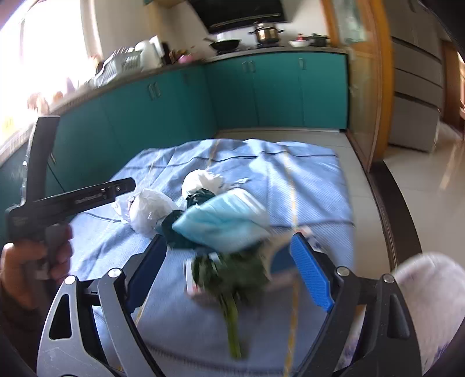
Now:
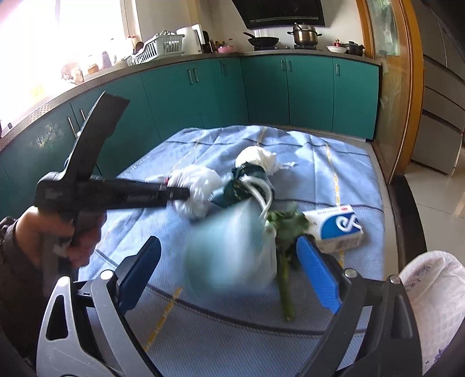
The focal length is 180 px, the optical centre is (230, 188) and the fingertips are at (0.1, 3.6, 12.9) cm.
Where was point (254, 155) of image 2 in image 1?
[195, 182]
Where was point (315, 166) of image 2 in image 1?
[270, 180]
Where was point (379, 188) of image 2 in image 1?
[348, 193]
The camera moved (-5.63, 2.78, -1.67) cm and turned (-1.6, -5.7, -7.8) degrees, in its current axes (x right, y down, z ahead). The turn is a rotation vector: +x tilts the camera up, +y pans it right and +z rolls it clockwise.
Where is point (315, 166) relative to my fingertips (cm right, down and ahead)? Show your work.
Match in image 1: (270, 180)
Lens distortion: too large to triangulate
Estimated depth ≈ 28.5 cm
Right of the camera ≈ 14.7 cm
Down from the camera ≈ -3.7 cm
From the fingertips = (right, down, depth) − fingertips = (14.7, -3.7, 28.5) − (0.1, 3.6, 12.9) = (14.6, -7.3, 15.6) cm
If I closed now, would that point be between the fingertips? no
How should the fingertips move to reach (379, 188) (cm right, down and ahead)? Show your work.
Match in image 1: (348, 193)
Lens distortion: too large to triangulate
Estimated depth ≈ 22.4 cm
Right of the camera ≈ 25.0 cm
Down from the camera ≈ 0.0 cm
From the fingertips = (right, down, depth) − fingertips = (25.0, 0.0, 22.4) − (0.1, 3.6, 12.9) = (24.9, -3.6, 9.5) cm
If I closed now, would that point be between the fingertips? no
